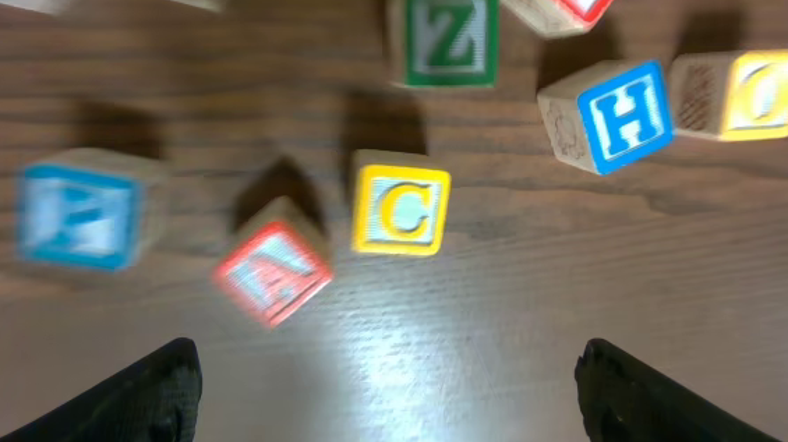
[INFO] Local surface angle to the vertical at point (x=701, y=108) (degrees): 3
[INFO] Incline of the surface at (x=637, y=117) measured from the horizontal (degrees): 1
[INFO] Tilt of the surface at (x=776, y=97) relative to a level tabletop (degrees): 2
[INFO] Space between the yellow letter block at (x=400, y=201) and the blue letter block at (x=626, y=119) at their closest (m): 0.048
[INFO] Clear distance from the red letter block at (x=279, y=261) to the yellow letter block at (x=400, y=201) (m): 0.009
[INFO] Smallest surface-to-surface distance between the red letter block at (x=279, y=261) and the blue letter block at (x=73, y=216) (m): 0.024
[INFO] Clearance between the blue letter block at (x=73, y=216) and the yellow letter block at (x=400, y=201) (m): 0.065
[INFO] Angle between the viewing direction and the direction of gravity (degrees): 20
